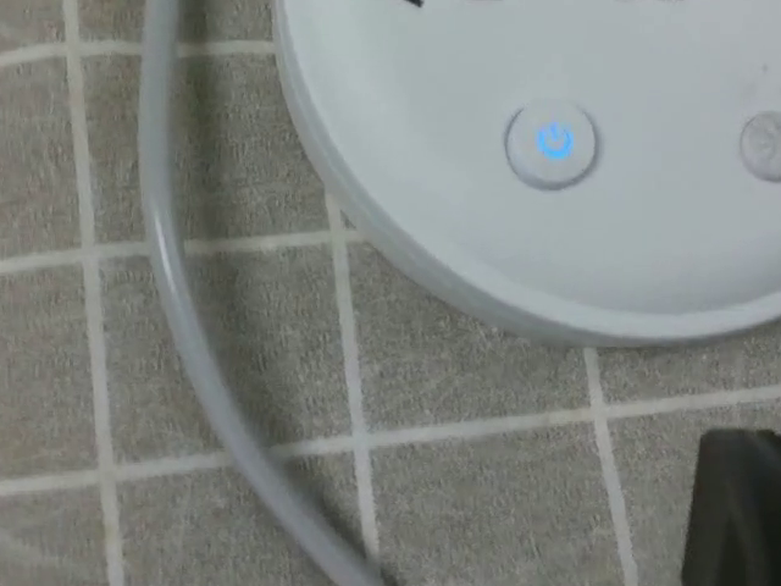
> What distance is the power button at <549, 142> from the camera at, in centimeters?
19.6cm
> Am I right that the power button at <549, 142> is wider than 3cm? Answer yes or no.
No
